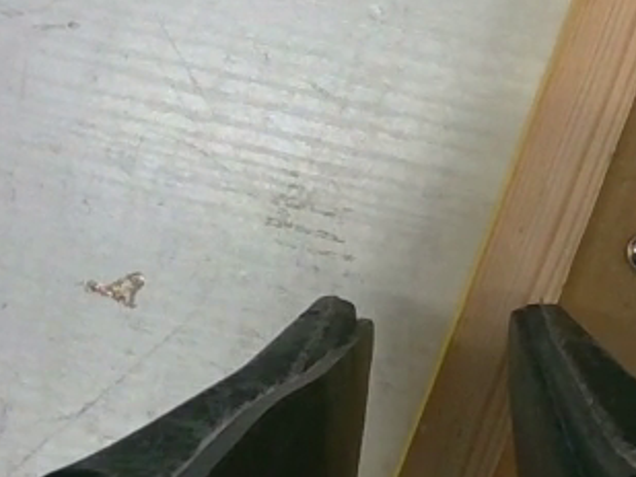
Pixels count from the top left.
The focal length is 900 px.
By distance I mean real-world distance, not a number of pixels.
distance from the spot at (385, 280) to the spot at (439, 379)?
2.3 cm

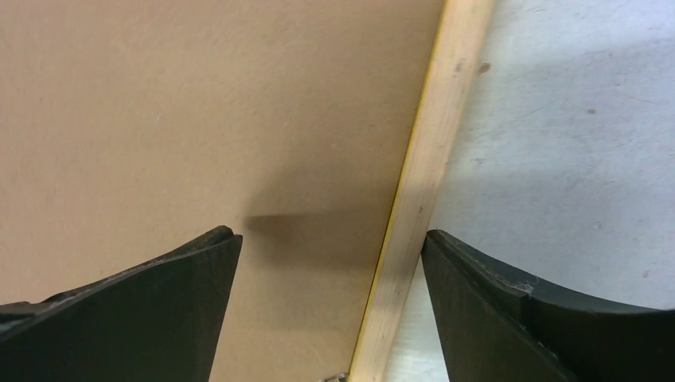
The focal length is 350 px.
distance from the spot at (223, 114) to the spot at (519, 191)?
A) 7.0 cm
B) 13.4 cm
B

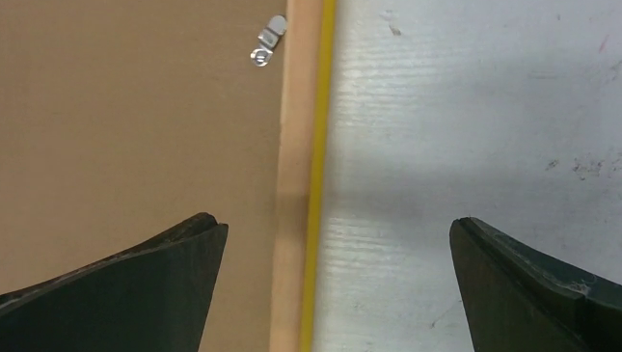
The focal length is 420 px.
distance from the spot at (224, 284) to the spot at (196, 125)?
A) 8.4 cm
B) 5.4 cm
A

